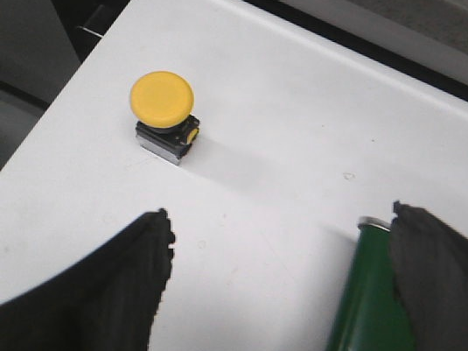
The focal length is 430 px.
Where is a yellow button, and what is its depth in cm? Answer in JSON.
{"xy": [162, 98], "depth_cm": 26.4}
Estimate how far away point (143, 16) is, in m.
0.37
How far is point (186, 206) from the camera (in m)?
0.31
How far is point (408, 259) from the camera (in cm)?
10.4
